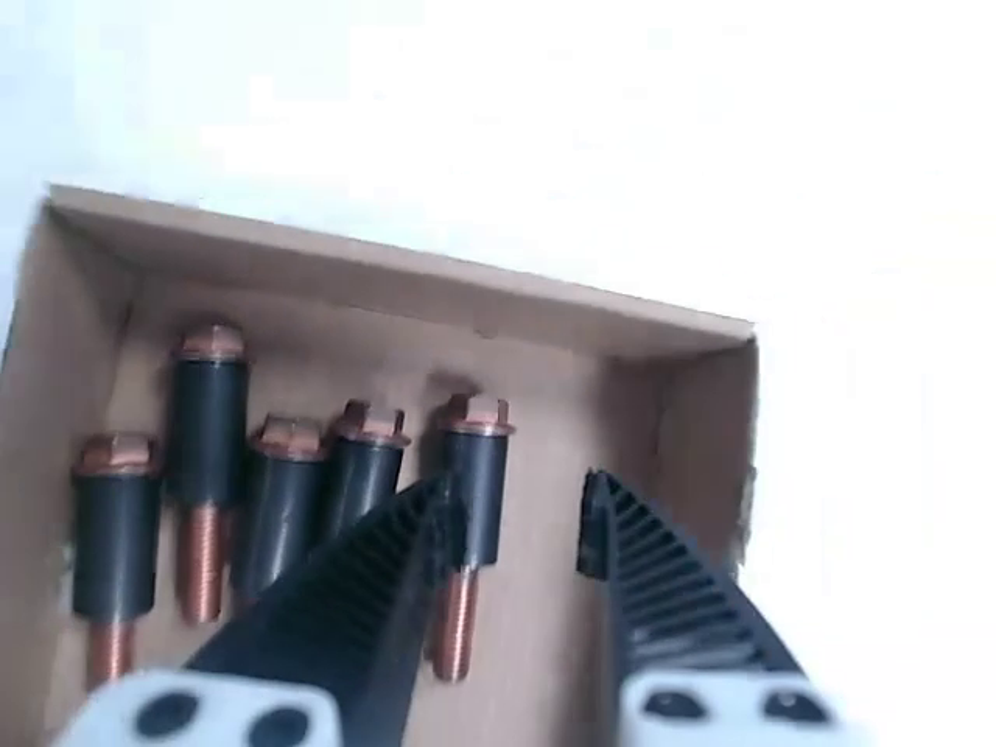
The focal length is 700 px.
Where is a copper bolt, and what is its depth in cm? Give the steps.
Position in the image: (203, 528)
Opposite edges: (200, 623), (203, 506)
Apparent size = sqrt((203 - 200)^2 + (623 - 506)^2) = 117 px
Physical size ≈ 2.9 cm
Depth = focal length * physical size / apparent size = 700 * 2.9 / 117 = 17.4 cm
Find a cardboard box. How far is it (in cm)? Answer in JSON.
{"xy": [634, 388], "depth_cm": 20.4}
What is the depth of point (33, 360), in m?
0.148
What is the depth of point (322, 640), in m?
0.089
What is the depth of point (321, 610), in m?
0.094
